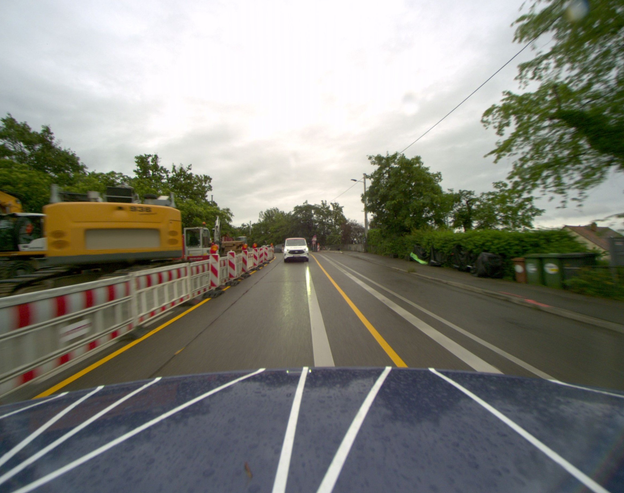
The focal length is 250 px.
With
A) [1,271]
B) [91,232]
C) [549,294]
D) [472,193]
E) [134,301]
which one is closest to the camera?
[134,301]

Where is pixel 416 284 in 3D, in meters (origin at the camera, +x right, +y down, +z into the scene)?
(3.96, 1.44, 9.39)

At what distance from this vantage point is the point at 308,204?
50278 millimetres

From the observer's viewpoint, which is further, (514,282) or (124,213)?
(514,282)

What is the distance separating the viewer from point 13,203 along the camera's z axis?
430 inches

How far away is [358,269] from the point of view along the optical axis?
14773 millimetres

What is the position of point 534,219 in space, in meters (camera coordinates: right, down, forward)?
(15.15, -1.82, 17.06)

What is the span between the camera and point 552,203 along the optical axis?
965cm

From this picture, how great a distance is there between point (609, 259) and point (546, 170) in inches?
210

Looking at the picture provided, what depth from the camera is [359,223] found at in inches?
1576

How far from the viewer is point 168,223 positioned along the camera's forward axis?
7029 millimetres

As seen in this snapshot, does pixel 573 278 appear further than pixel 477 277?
No

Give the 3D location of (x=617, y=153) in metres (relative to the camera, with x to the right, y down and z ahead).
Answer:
(9.77, -2.97, 8.08)

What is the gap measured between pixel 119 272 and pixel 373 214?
60.1 ft

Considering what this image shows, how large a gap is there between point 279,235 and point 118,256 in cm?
5182

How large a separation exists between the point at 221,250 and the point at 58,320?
1094 cm

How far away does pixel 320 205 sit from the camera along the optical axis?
53231 mm

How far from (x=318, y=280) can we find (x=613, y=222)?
1041 centimetres

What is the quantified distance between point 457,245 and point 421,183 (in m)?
7.76

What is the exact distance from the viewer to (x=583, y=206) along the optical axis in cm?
975

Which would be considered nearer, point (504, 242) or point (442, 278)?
point (504, 242)

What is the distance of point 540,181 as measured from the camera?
9683 mm

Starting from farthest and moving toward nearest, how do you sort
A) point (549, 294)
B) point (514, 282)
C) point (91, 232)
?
point (514, 282), point (549, 294), point (91, 232)
